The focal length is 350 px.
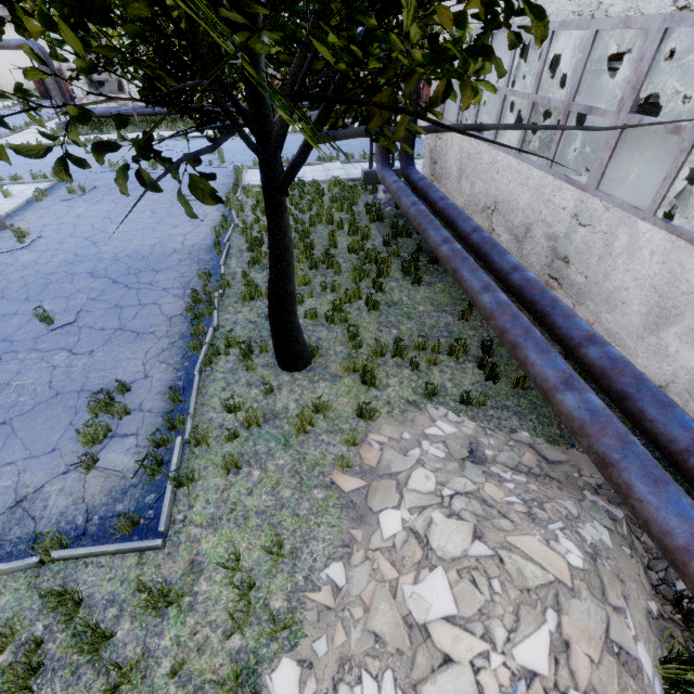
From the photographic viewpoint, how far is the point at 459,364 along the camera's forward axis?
708cm

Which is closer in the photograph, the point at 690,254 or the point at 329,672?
the point at 329,672

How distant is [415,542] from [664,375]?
195 inches

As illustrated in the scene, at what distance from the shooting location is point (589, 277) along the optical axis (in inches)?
269

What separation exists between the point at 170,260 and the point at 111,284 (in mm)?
1778

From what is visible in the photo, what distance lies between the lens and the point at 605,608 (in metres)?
3.39

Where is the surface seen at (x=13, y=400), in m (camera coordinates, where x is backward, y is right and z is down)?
(-6.58, -6.32, 1.02)

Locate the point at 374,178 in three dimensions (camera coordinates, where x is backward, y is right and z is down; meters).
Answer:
(-15.58, 1.24, -7.57)

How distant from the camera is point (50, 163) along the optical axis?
19.7m

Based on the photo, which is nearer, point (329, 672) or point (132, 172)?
point (329, 672)

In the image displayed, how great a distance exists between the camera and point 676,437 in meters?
4.38

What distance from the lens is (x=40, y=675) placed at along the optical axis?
3.71 metres

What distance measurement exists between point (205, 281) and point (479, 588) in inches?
359

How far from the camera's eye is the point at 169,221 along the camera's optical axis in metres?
13.0

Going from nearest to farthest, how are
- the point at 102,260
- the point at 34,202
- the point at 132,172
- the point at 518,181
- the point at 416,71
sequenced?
the point at 416,71, the point at 518,181, the point at 102,260, the point at 34,202, the point at 132,172

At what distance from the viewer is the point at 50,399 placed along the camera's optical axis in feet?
21.6

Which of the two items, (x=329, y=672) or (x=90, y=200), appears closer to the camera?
(x=329, y=672)

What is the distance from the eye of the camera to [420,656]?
3.27m

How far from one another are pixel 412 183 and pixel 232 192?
7.77 m

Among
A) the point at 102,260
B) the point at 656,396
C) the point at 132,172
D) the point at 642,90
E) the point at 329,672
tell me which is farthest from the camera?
the point at 132,172

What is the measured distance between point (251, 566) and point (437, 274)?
8113 millimetres

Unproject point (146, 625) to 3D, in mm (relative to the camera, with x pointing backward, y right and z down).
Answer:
(-4008, -2311, 3213)

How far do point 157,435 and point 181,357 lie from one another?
197 cm
